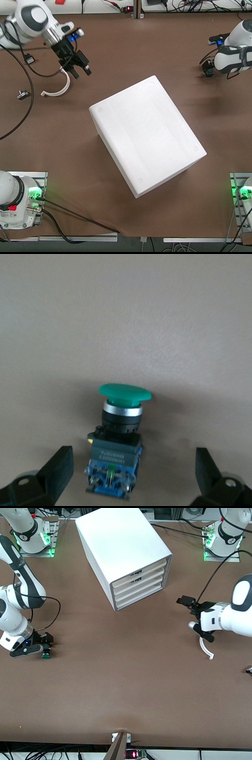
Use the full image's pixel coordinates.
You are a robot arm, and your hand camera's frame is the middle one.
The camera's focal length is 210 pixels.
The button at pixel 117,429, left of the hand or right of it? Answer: left
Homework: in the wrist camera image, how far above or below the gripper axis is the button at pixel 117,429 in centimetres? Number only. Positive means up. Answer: 2.4
